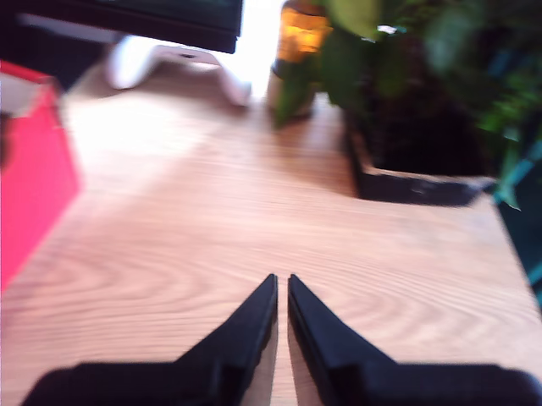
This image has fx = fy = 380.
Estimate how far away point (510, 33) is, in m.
0.270
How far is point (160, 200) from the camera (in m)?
0.339
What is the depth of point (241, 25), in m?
0.289
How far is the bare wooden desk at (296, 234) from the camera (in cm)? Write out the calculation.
Real size ≈ 39.8 cm
Edge pixels: (49, 236), (506, 234)
Size in the image = √((506 − 49)² + (236 − 234)²) = 457 px
Distance from the camera = focal length × real size ÷ size in the image = 380 × 39.8 ÷ 457 = 33.1 cm
